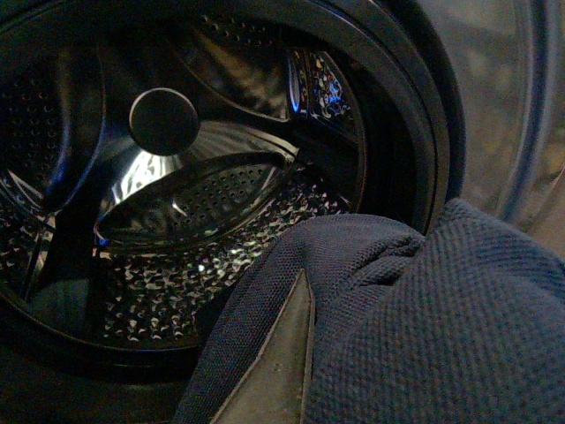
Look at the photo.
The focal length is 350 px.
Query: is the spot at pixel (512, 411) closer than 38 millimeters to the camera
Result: no
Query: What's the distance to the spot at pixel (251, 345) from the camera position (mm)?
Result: Roughly 93 millimeters.
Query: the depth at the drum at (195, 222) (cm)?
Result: 67.7 centimeters, roughly.
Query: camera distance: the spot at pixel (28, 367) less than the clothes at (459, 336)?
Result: no
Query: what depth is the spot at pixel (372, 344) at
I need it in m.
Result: 0.068 meters or so.
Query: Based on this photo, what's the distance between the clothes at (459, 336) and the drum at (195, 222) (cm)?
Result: The distance is about 65.0 centimeters.
